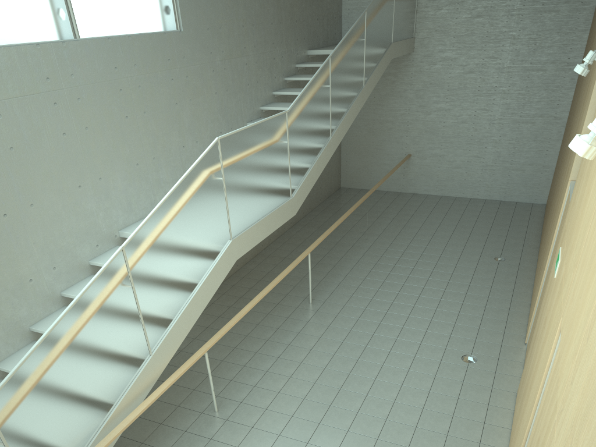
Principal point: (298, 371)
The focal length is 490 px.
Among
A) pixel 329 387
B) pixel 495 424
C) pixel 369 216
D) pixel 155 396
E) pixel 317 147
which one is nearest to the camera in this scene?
pixel 155 396

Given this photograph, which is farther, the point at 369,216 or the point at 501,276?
the point at 369,216

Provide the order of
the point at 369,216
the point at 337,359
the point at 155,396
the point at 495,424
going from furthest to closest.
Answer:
the point at 369,216 → the point at 337,359 → the point at 495,424 → the point at 155,396

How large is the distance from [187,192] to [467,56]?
8.27 metres

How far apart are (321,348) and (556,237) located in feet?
9.84

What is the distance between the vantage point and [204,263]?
494 cm

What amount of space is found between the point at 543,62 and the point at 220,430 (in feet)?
30.8

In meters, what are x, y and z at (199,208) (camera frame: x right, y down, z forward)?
(-0.93, -1.55, 4.68)

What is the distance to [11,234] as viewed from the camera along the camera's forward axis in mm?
4651

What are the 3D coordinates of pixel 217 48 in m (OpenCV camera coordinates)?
(-1.11, -4.46, 6.82)

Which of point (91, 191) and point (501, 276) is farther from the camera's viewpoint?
point (501, 276)

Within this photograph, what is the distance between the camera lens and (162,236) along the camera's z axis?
4.28 metres

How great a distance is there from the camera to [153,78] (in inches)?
231

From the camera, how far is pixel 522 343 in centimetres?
639

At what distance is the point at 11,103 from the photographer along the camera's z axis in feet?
14.4

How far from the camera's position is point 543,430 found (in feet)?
9.31

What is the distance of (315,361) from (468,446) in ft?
7.15

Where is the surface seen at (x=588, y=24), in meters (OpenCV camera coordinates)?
(5.16, -6.18, 8.79)

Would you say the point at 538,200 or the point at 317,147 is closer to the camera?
the point at 317,147

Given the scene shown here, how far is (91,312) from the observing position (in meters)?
3.73

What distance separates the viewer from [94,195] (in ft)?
17.8

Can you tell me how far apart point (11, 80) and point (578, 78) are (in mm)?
9136

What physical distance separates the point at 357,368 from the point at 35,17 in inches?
186
